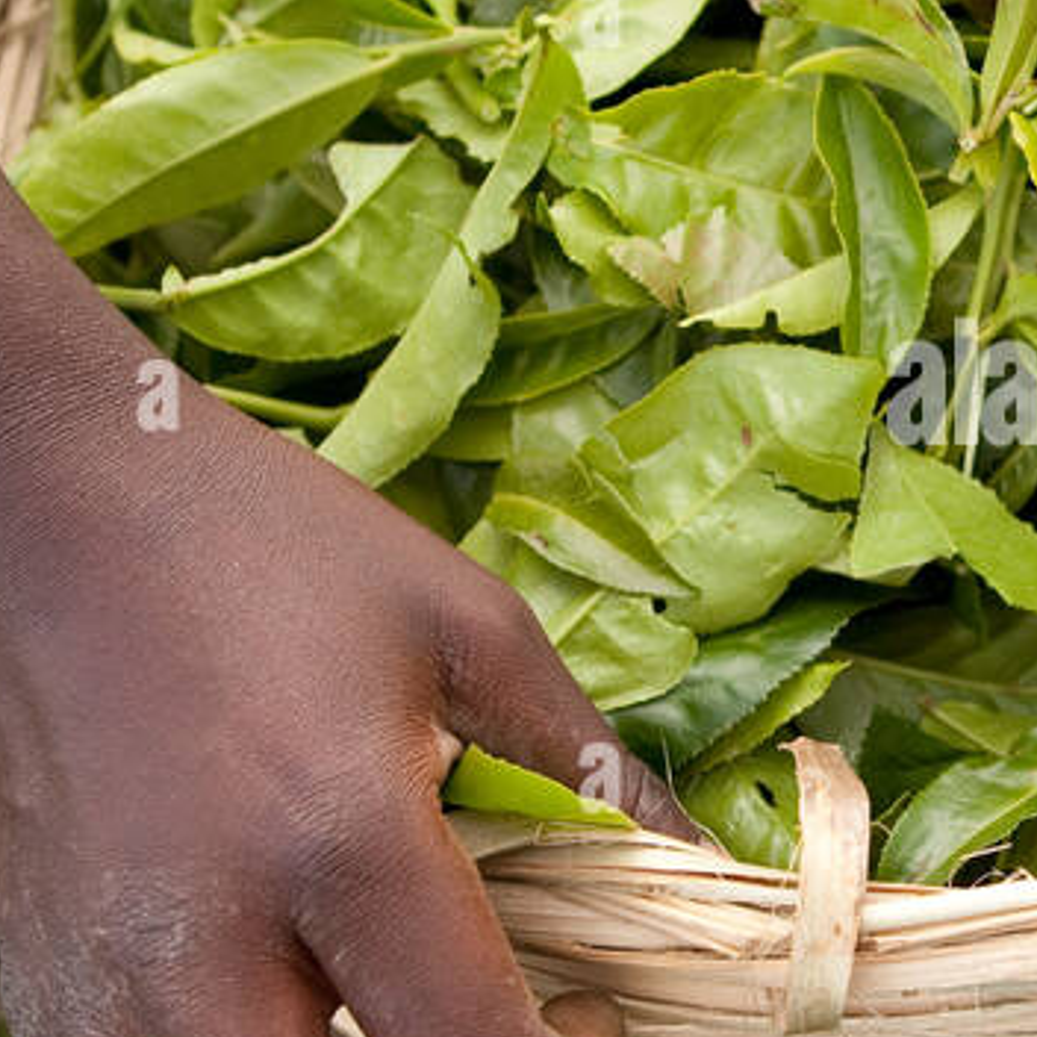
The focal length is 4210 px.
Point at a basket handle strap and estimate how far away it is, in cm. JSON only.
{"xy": [823, 885], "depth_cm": 63.0}
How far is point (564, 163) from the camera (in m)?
0.732
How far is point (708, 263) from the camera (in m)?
0.722
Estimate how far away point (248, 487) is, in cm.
62.4
